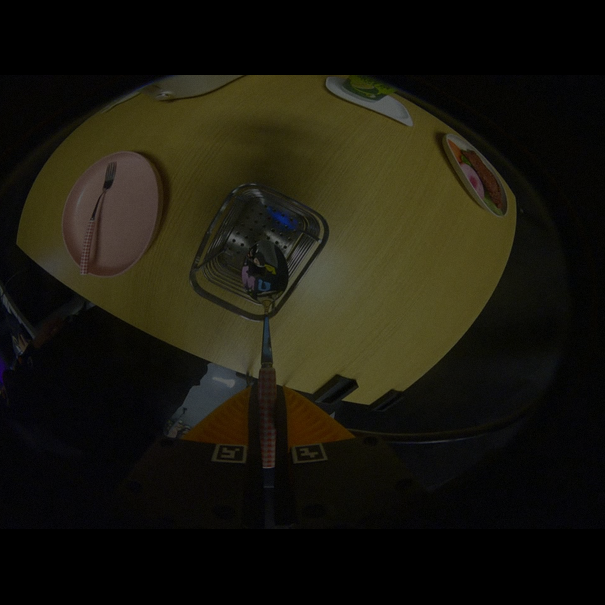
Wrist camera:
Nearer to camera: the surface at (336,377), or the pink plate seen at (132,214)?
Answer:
The pink plate seen at (132,214)
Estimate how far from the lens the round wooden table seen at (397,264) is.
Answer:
25.1 centimetres
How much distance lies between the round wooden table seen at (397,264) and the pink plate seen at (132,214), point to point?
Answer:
35.2 centimetres
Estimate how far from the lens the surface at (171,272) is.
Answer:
22.5 centimetres
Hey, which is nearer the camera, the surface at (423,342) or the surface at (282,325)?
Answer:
The surface at (282,325)
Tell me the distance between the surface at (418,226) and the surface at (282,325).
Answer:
24.5 centimetres
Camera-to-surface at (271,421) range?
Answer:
10.7 centimetres
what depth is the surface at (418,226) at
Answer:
22.7 centimetres
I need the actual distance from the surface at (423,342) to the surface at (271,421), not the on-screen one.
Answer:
33.0 centimetres
